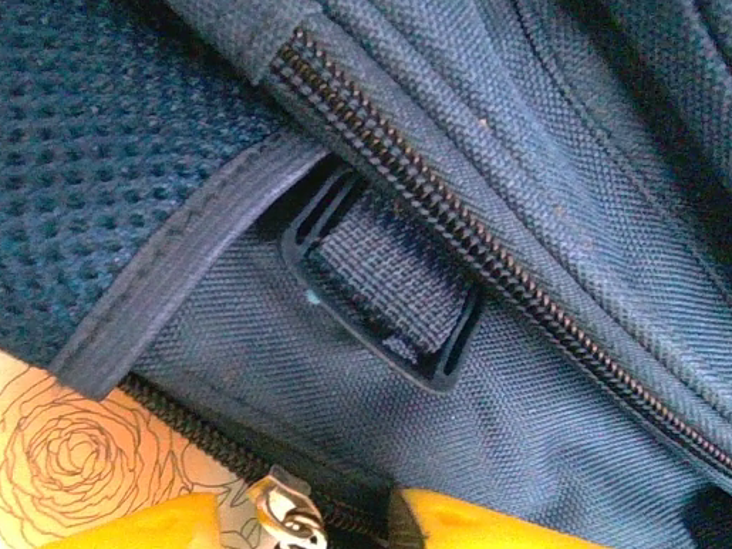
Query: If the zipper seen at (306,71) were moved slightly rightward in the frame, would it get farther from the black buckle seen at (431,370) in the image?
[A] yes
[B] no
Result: B
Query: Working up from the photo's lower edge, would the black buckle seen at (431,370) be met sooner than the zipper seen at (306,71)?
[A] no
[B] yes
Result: B
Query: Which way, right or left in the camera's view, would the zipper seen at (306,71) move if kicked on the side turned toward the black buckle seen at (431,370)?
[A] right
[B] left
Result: B
